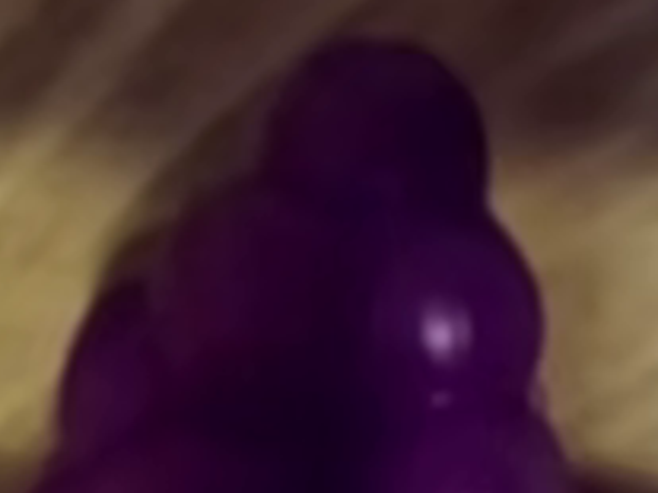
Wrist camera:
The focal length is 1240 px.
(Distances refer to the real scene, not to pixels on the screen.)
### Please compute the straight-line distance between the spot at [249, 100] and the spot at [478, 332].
around 47 mm

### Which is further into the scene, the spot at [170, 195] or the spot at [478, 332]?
the spot at [170, 195]

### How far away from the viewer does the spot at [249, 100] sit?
around 135 mm

